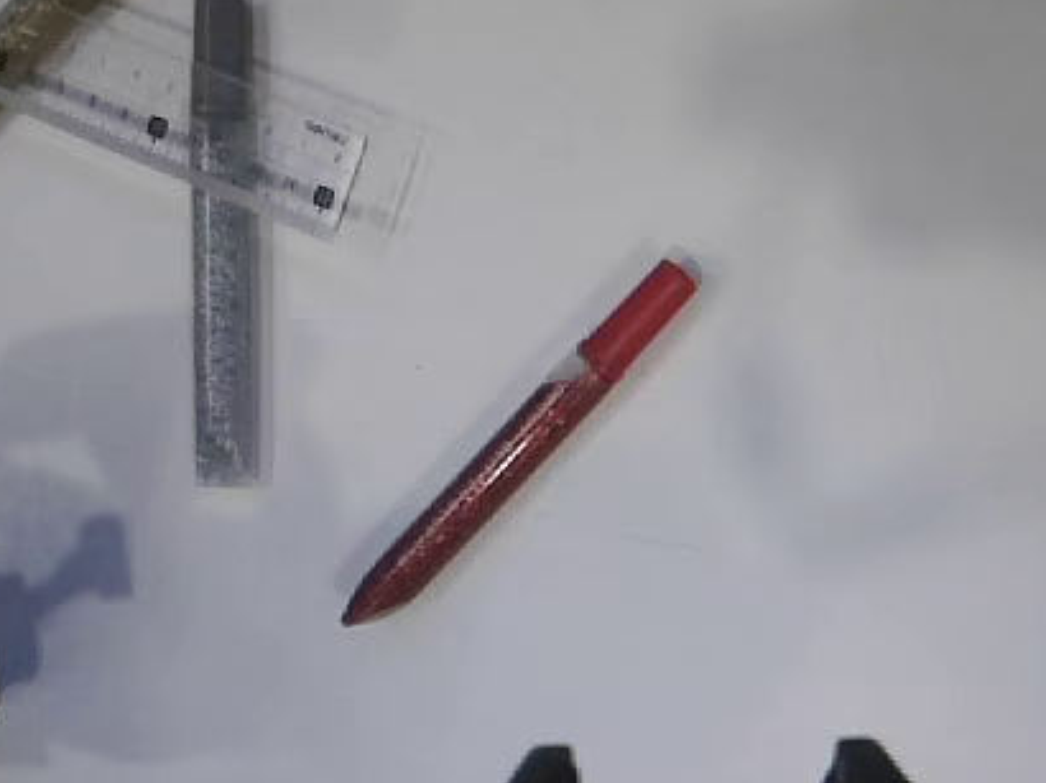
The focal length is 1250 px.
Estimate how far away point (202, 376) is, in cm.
34.1
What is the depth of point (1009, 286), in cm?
30.6
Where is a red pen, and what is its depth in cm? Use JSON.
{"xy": [511, 450], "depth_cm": 32.5}
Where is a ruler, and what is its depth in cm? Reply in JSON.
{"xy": [144, 105], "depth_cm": 34.4}
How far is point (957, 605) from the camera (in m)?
0.316
